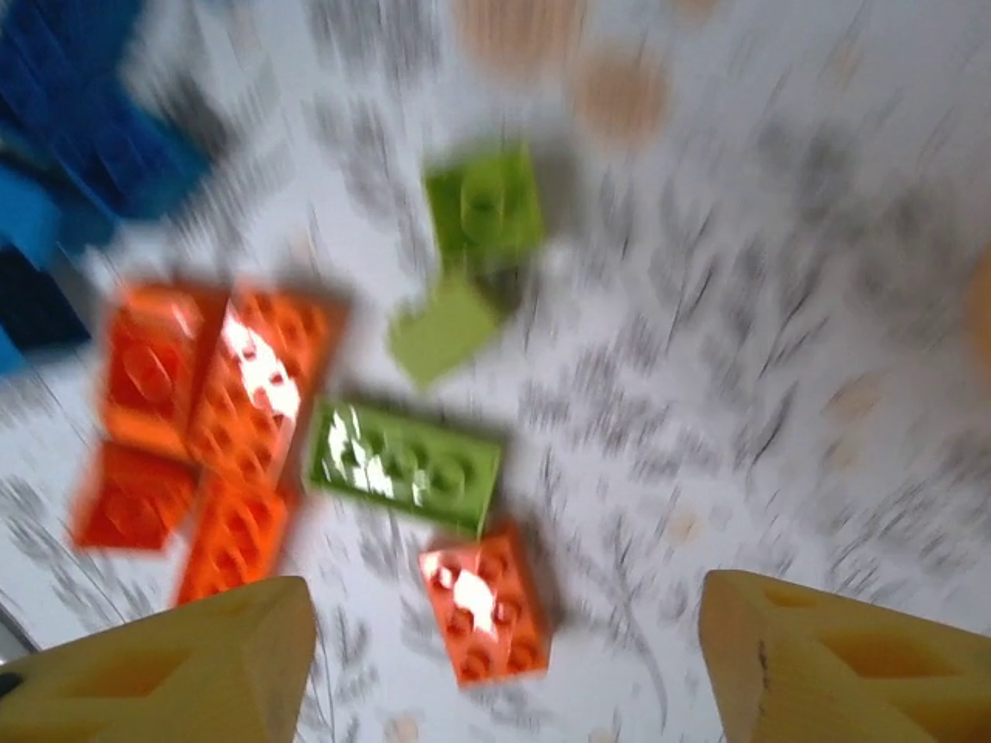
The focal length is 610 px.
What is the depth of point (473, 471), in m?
0.202
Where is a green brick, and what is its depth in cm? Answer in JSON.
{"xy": [406, 462], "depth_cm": 20.5}
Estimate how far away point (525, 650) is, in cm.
20.0
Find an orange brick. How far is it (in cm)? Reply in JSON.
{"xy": [483, 609], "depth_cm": 20.2}
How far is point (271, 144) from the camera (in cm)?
20.5
